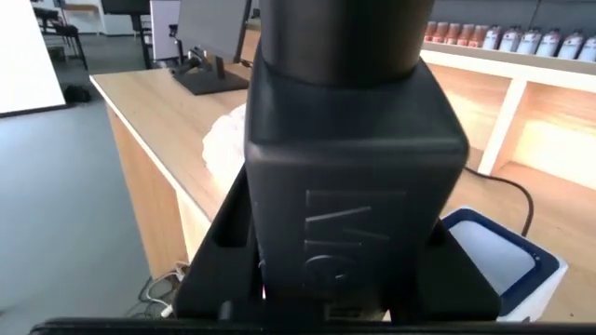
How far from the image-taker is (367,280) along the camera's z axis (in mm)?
73

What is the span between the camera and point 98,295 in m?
1.331

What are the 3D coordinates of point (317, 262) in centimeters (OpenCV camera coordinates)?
(0.5, 2.1, 6.8)

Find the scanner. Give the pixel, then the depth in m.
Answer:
[498,249], 0.247 m

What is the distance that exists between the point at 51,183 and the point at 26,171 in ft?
1.099

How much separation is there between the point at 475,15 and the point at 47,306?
2645 mm

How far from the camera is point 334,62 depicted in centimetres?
5.3

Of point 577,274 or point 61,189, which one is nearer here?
point 577,274

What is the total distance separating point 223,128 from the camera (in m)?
0.419

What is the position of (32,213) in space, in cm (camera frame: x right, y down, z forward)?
(-154.3, 26.8, 180.1)

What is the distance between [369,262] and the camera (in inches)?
2.66

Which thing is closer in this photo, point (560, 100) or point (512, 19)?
point (560, 100)

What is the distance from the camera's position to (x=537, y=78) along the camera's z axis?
39.3 centimetres

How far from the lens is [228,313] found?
0.064 meters

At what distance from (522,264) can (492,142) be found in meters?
0.273

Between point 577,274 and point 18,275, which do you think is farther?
point 18,275

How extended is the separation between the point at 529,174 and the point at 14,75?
158.59 inches

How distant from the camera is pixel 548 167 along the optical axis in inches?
19.25
